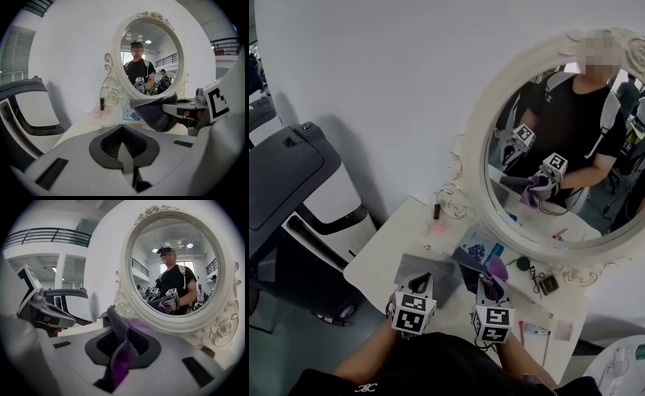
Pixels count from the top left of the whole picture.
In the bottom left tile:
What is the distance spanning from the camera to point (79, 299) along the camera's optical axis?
1.741 feet

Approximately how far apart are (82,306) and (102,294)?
262 mm

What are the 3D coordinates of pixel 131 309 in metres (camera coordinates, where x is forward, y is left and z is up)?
(0.306, -0.042, -0.070)

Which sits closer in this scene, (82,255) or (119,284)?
(119,284)

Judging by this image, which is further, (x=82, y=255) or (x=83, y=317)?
(x=82, y=255)

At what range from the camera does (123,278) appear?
1.054 feet

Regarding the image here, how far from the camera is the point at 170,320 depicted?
0.556 feet

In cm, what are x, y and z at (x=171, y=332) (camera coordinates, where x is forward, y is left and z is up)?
(15.9, -17.9, -13.3)

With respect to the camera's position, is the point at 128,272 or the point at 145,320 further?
the point at 128,272

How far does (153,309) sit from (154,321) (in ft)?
0.185

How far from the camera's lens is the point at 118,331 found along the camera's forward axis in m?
0.072

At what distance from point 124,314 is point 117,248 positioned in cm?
48.9

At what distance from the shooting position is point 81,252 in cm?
153.2

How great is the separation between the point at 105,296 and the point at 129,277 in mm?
328

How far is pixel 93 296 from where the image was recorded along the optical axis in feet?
2.844

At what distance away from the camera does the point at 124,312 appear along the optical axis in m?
0.332

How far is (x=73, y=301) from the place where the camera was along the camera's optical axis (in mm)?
475
